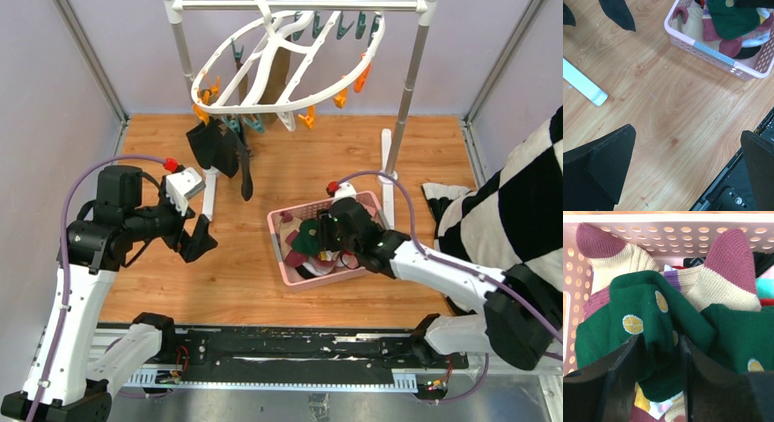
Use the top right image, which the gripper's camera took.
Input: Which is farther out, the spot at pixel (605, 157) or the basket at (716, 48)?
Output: The basket at (716, 48)
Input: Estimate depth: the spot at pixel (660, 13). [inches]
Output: 16.9 in
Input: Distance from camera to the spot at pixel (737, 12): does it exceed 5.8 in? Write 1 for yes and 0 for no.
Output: 1
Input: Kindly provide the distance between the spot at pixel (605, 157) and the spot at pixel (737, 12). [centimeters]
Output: 34.9 cm
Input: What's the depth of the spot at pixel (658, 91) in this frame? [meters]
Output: 0.411 m
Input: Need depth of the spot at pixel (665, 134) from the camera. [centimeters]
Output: 40.1 cm
